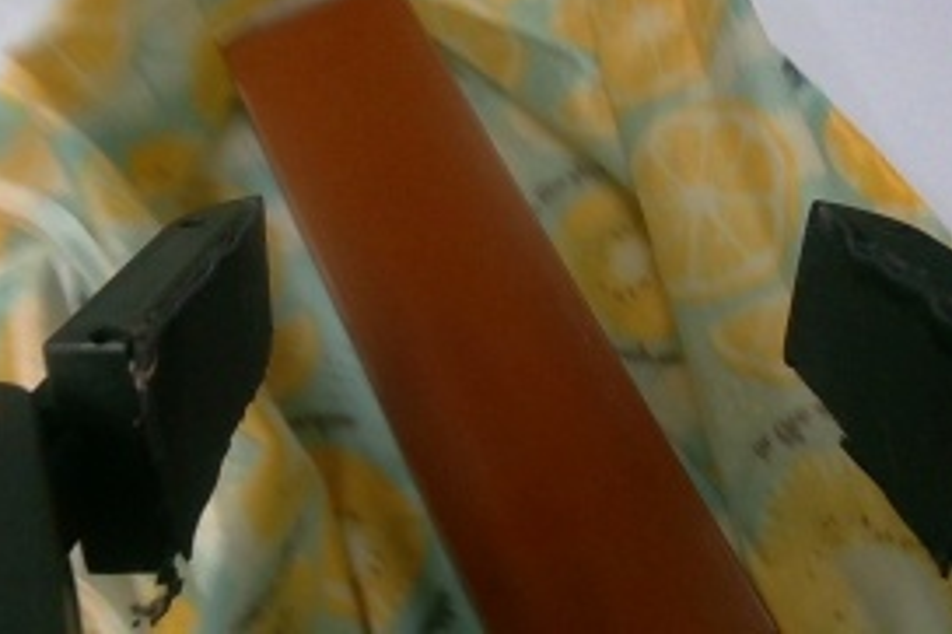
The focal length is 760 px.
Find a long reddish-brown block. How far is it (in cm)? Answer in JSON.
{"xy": [467, 320], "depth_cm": 16.0}
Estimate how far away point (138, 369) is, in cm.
6.6
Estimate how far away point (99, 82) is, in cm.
16.5
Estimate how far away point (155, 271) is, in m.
0.079
